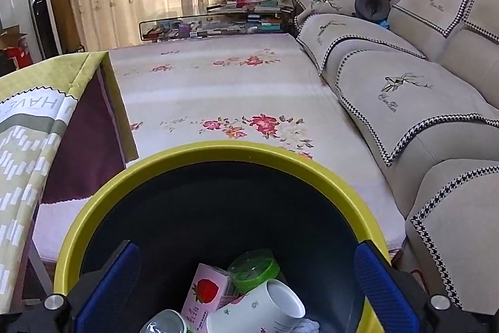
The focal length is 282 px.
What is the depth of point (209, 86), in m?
1.41
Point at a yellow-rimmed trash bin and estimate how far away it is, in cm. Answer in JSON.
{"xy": [204, 150], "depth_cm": 25.2}
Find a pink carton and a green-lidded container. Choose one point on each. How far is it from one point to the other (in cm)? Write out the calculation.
Pink carton: at (204, 290), depth ~ 31.0 cm
Green-lidded container: at (254, 269), depth ~ 30.0 cm
Gap across the image ~ 6.7 cm
Depth gap = 31.0 - 30.0 = 1.0 cm
Straight-line distance = sqrt(gap across the image**2 + depth gap**2) = sqrt(6.7**2 + 1.0**2) = 6.8 cm
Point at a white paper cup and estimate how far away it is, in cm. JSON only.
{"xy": [254, 321], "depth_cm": 23.8}
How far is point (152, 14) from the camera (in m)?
2.34
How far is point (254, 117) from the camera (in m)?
1.17
